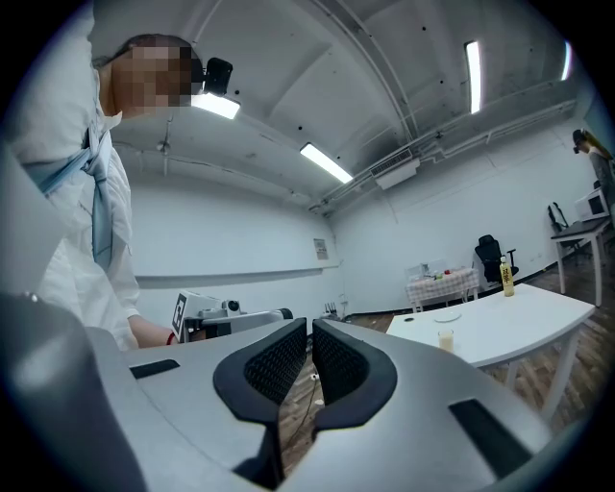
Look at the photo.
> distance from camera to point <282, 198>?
about 3.11 meters
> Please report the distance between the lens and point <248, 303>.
about 2.16 meters
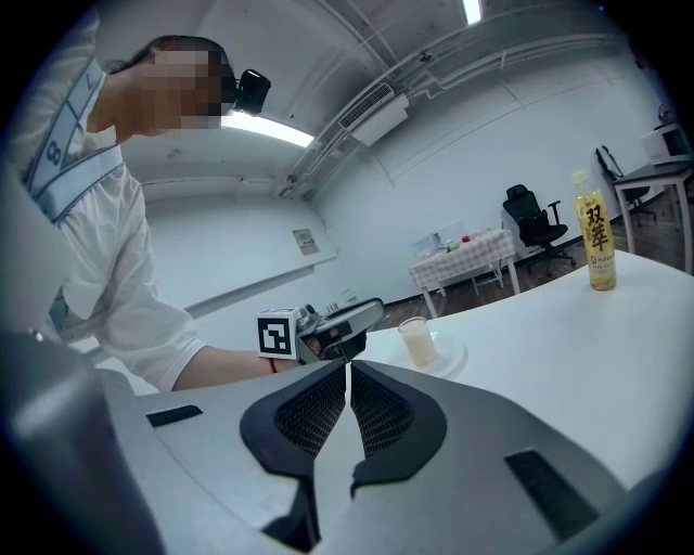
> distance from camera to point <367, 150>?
about 2.51 meters
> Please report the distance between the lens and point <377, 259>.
about 3.16 meters
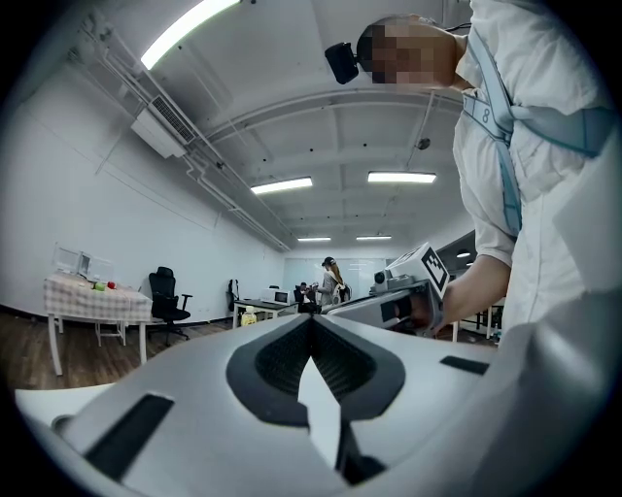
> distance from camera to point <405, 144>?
about 2.18 meters
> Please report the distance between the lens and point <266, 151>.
about 2.66 meters
